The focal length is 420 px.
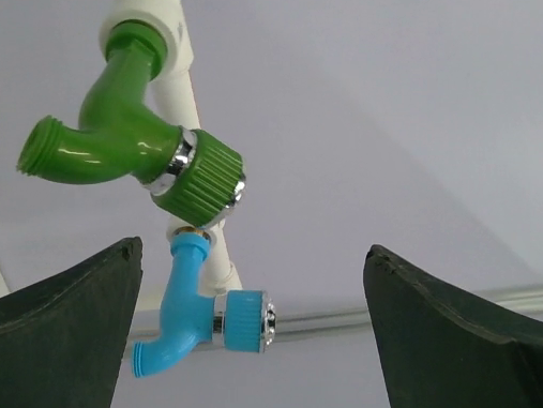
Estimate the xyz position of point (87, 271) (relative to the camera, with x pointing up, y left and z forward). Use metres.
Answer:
(-0.017, 0.047, 0.106)

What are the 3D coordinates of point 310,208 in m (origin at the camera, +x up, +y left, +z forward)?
(-0.006, -0.058, 0.637)

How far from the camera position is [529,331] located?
7.1 cm

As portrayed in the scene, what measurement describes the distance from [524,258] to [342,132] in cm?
38.4

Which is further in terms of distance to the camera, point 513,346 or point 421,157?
point 421,157

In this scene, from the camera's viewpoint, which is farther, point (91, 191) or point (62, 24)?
point (91, 191)

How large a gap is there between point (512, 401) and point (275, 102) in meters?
0.53

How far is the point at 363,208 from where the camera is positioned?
2.108 feet

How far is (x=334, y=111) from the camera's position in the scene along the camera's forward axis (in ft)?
1.90

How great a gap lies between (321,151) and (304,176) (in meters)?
0.04

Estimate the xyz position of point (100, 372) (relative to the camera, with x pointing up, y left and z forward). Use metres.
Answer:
(-0.045, 0.046, 0.111)

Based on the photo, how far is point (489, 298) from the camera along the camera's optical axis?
2.344ft

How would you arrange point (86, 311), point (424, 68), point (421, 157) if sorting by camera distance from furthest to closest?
point (421, 157) > point (424, 68) > point (86, 311)

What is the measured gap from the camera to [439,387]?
0.287 feet

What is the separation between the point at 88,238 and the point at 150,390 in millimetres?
248

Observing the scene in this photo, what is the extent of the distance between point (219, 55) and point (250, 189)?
0.19 metres

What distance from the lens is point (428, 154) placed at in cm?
61.2

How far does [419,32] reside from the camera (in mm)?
542

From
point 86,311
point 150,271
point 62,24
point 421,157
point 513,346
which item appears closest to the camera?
point 513,346

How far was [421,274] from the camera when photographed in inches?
4.26

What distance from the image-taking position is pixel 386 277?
0.402 ft

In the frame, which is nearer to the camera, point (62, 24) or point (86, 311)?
point (86, 311)

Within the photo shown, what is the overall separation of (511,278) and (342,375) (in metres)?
0.34
